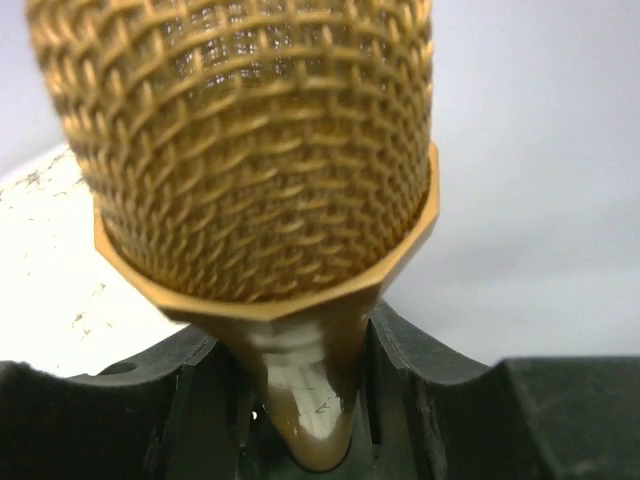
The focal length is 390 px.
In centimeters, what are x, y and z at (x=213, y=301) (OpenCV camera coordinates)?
(-1.8, 1.0, 6.5)

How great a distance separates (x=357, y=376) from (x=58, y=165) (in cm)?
56.0

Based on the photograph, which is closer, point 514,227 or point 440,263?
point 514,227

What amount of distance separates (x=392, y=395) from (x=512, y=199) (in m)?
0.222

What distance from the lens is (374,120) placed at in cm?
5.5

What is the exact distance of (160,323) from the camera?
0.454m

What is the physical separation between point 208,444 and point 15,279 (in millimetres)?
499

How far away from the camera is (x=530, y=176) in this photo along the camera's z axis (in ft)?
0.766

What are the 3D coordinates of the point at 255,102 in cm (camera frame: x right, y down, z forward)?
(-0.9, -1.8, 5.0)

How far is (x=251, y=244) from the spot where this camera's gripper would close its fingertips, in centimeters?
9.2

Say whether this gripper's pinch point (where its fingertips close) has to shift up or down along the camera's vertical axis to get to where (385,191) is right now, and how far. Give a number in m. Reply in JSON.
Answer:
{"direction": "up", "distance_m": 0.027}

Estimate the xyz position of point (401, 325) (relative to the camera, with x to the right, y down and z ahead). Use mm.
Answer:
(20, 21, 98)

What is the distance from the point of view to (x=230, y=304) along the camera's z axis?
0.065m

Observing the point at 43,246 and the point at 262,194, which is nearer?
the point at 262,194

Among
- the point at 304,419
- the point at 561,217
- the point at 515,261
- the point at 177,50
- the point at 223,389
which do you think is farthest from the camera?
the point at 515,261

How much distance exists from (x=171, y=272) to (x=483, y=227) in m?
0.267

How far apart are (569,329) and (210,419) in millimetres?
305

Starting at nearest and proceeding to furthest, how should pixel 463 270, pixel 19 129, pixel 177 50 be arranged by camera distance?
pixel 177 50 → pixel 463 270 → pixel 19 129

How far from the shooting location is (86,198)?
50.2cm

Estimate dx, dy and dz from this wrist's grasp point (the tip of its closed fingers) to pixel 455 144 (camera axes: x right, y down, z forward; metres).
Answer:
(0.093, -0.083, 0.106)

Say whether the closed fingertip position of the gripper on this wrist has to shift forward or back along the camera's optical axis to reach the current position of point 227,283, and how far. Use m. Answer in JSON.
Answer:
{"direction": "back", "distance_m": 0.086}

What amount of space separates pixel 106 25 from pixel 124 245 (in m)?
0.033

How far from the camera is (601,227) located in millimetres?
224

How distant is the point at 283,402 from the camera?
0.348 feet

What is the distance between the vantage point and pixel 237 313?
0.209 feet

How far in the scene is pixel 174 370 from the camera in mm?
71

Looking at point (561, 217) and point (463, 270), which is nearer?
point (561, 217)
